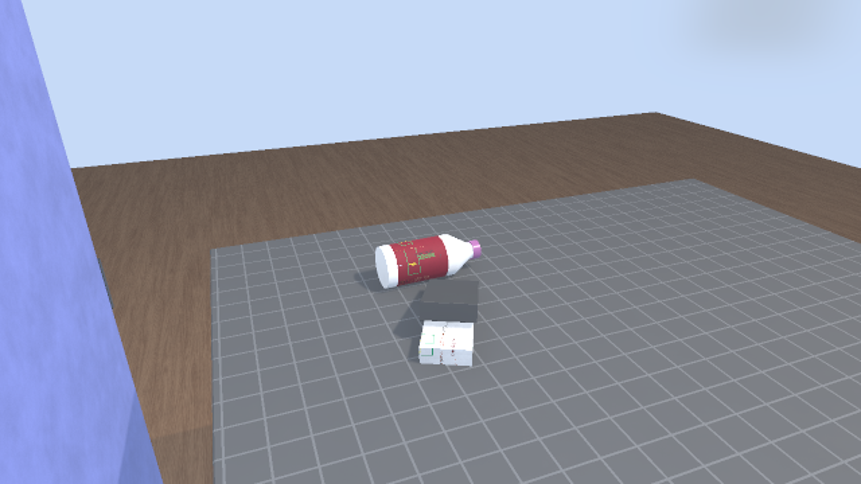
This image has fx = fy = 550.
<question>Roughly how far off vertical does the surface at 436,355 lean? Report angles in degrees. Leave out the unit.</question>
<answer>1</answer>
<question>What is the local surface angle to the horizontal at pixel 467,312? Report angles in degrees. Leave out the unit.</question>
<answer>74</answer>
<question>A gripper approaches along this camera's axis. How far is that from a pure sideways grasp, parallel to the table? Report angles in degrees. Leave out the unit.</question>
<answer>25</answer>
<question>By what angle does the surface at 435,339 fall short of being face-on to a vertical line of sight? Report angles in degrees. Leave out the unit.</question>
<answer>0</answer>
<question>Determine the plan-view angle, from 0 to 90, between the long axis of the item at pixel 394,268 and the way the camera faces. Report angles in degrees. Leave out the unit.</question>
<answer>67</answer>
